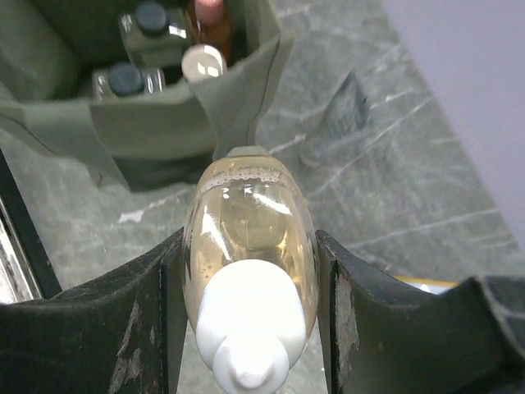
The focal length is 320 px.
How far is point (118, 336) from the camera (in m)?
0.061
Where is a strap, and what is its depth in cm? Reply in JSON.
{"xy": [62, 125], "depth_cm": 21.4}
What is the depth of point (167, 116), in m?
0.251
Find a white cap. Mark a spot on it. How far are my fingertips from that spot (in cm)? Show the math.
Where the fingertips would meet: at (261, 231), depth ≈ 14.9 cm
White cap: at (250, 332), depth ≈ 9.1 cm
Forward = object depth − fingertip depth = 9.1 − 14.9 = -5.8 cm
Right of the fingertips ≈ -0.2 cm
Down from the fingertips ≈ 2.2 cm
Straight-line distance = √(forward² + right² + down²) = √((-5.8)² + (-0.2)² + 2.2²) = 6.2 cm
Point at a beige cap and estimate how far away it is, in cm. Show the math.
Location: (203, 61)
Edge pixels: (181, 67), (223, 56)
Apparent size = √((223 − 181)² + (67 − 56)²) = 43 px
Physical size ≈ 4.7 cm
Distance = focal length × physical size / apparent size = 320 × 4.7 / 43 = 35.0 cm
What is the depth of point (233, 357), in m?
0.087
